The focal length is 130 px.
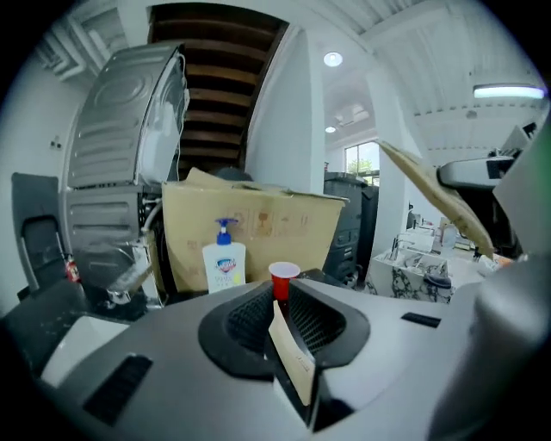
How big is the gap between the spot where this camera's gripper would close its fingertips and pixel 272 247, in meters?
0.25

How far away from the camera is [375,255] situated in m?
1.04

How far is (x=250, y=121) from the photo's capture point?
1416 millimetres

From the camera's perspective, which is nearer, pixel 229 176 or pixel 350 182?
pixel 350 182

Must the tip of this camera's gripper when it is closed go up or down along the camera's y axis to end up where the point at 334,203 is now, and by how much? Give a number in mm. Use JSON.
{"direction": "up", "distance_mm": 101}

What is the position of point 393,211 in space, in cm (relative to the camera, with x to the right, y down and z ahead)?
(100.3, -5.9, 89.8)

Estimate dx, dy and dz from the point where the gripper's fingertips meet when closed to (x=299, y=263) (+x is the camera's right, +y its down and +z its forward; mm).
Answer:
(67, 95, 304)

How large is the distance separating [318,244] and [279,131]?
0.97 meters

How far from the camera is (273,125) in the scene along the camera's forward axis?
3.465ft

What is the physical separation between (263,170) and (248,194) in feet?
3.59

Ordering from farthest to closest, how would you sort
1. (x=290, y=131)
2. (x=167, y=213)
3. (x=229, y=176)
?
(x=229, y=176) > (x=290, y=131) > (x=167, y=213)

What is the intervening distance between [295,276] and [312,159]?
1.924 ft

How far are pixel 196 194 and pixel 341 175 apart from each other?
2.889ft

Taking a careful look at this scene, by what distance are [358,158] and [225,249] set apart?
549.4 cm

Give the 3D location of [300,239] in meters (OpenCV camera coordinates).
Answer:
(0.074, 0.063, 0.386)

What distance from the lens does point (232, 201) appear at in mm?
282

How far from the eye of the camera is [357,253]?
120.0 centimetres

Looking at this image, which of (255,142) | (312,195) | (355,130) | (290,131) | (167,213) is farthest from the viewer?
(355,130)

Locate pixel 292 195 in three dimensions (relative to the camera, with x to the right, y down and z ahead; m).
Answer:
(0.041, -0.058, 0.331)

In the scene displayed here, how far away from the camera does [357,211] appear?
1008 millimetres

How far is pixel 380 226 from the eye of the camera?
1.00m

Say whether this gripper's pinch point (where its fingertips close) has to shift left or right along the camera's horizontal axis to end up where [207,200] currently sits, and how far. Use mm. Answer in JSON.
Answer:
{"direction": "left", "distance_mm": 159}

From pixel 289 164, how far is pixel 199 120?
136.2 cm

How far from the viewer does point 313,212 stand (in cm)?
37.5

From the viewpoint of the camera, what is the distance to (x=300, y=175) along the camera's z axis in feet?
2.37

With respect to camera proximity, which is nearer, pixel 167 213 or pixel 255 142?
pixel 167 213

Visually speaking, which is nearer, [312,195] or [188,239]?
[188,239]
